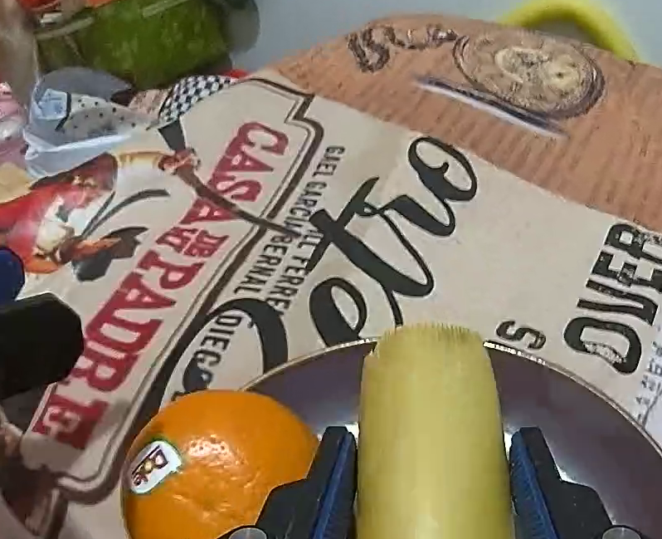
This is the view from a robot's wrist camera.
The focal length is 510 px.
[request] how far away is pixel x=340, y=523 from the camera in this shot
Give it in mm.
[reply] about 90 millimeters
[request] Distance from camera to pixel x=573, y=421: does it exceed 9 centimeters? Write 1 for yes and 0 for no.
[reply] 1
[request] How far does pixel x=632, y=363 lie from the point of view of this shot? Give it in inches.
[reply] about 7.9 inches
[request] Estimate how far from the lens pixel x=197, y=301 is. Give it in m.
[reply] about 0.244 meters
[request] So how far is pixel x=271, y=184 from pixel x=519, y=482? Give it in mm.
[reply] about 261 millimeters
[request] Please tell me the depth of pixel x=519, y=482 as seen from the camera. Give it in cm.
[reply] about 9.2 centimeters
